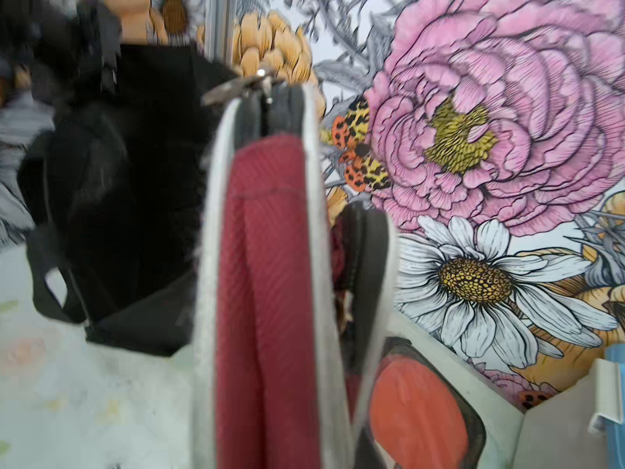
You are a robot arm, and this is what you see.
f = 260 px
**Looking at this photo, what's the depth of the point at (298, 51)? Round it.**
0.49 m

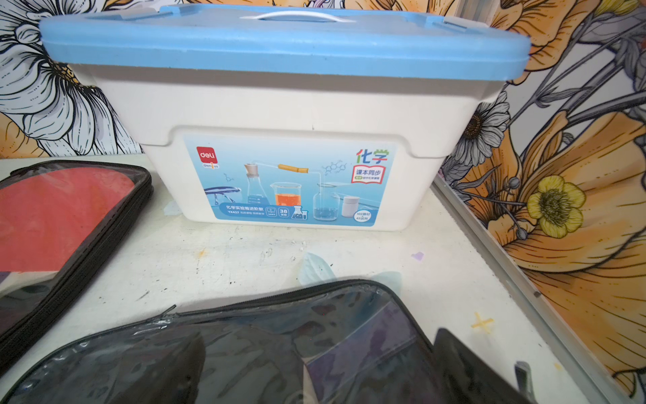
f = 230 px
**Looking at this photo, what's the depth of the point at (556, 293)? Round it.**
0.26 m

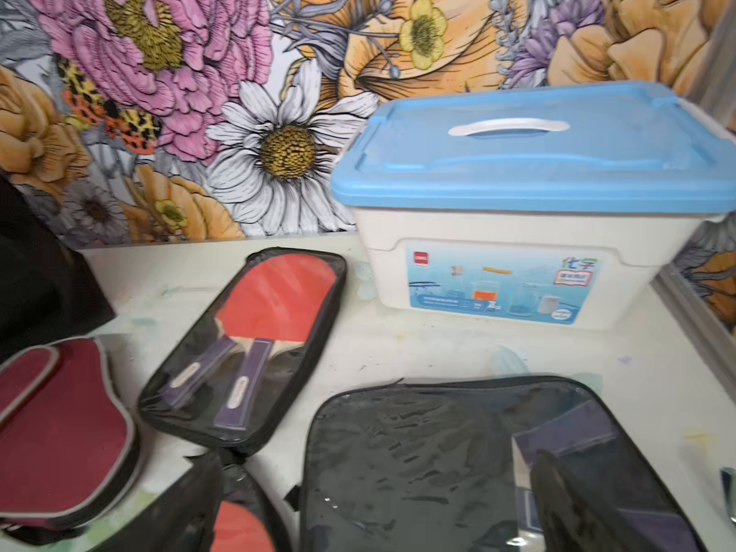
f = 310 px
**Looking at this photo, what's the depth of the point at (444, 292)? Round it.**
0.36 m

